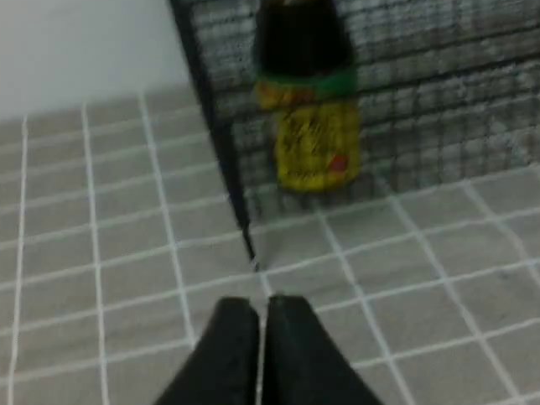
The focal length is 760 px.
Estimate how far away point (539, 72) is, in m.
0.563
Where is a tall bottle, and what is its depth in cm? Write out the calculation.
Pixel: (303, 49)
Opposite edges: (256, 35), (345, 29)
Apparent size = √((345 - 256)² + (35 - 29)²) = 89 px
Actual size ≈ 4.6 cm
Distance from the camera = focal length × actual size / apparent size = 760 × 4.6 / 89 = 39.3 cm
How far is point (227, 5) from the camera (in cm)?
59.2
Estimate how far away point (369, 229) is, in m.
0.458
